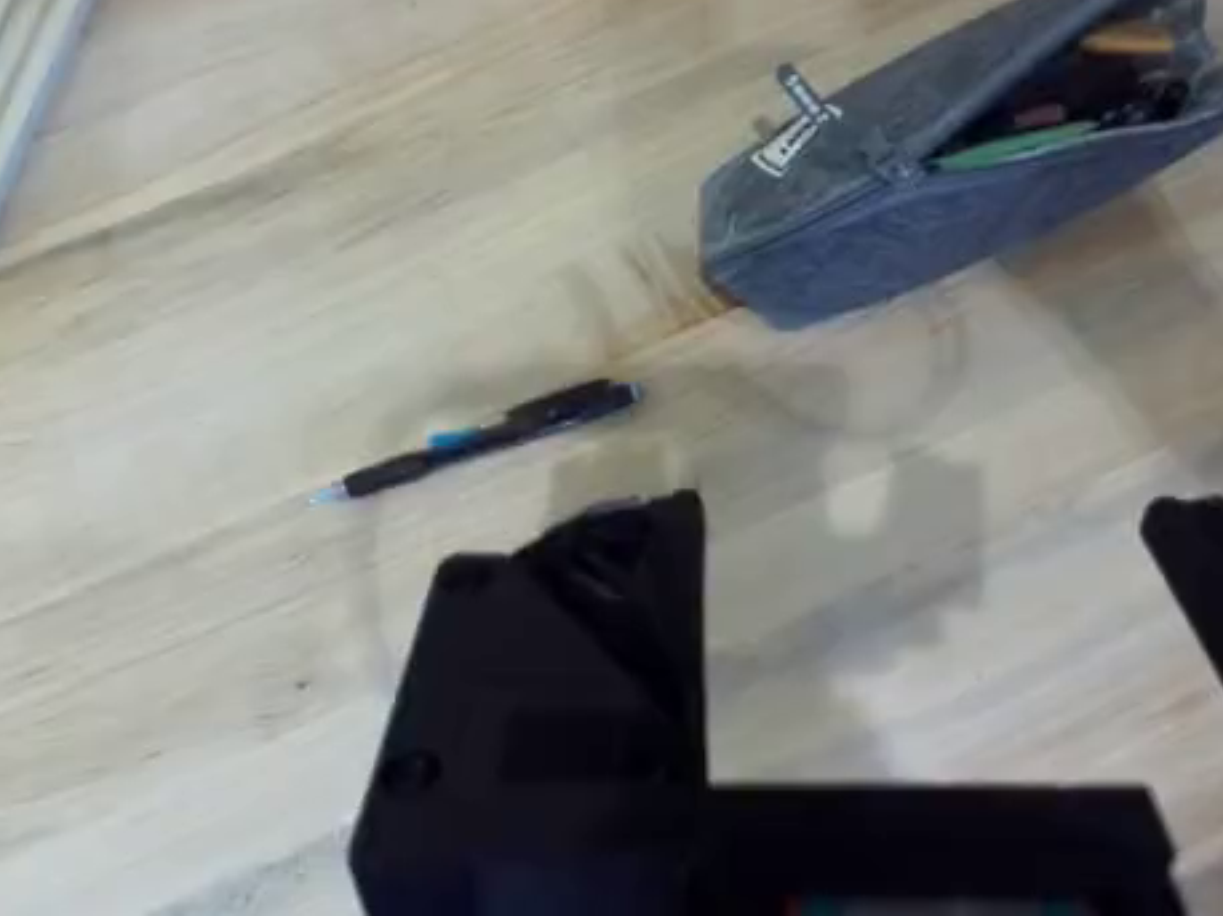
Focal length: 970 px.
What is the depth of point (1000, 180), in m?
0.35
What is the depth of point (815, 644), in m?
0.44
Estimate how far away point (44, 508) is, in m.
0.41
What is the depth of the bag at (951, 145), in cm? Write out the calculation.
Physical size ≈ 23.3 cm
Endpoints: (701, 227), (1216, 59)
Size in the image = √((1216 − 701)² + (227 − 59)²) = 542 px
Distance from the camera = focal length × physical size / size in the image = 970 × 23.3 / 542 = 41.7 cm
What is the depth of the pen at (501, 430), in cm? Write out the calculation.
Physical size ≈ 14.4 cm
Endpoints: (321, 490), (638, 385)
Size in the image = √((638 − 321)² + (490 − 385)²) = 334 px
Distance from the camera = focal length × physical size / size in the image = 970 × 14.4 / 334 = 41.8 cm
